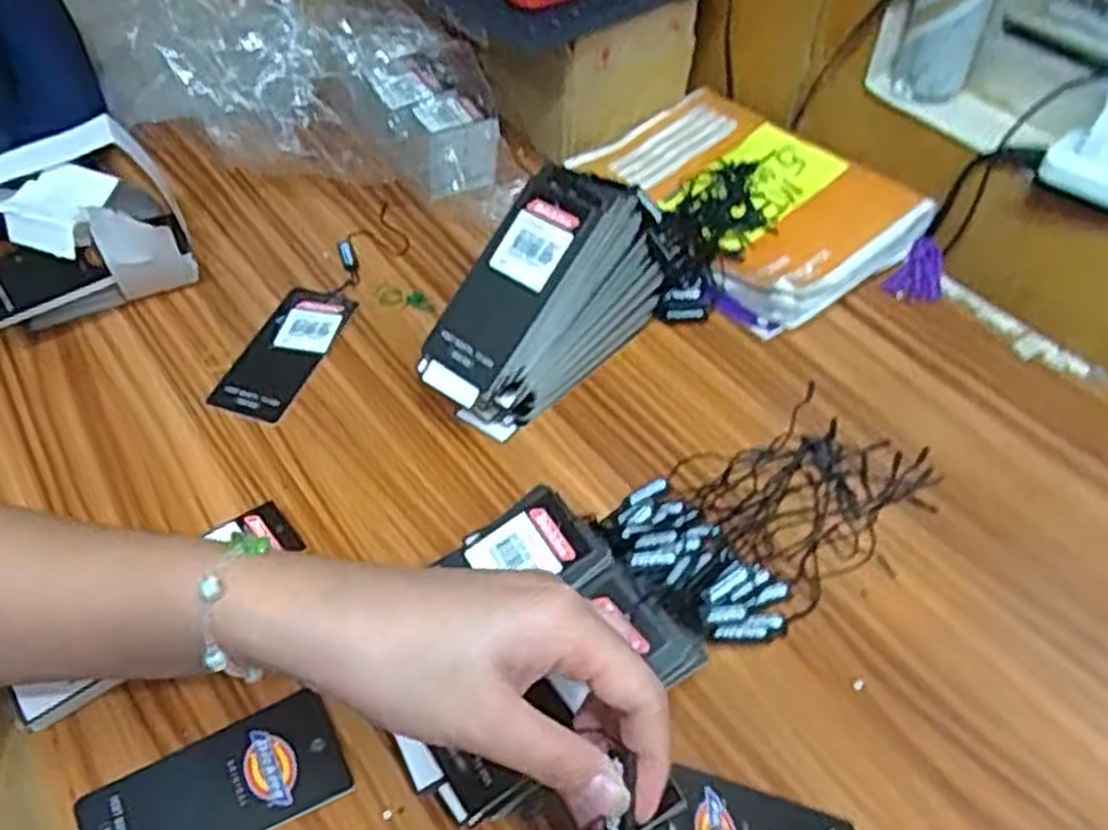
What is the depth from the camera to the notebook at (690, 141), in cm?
60.5
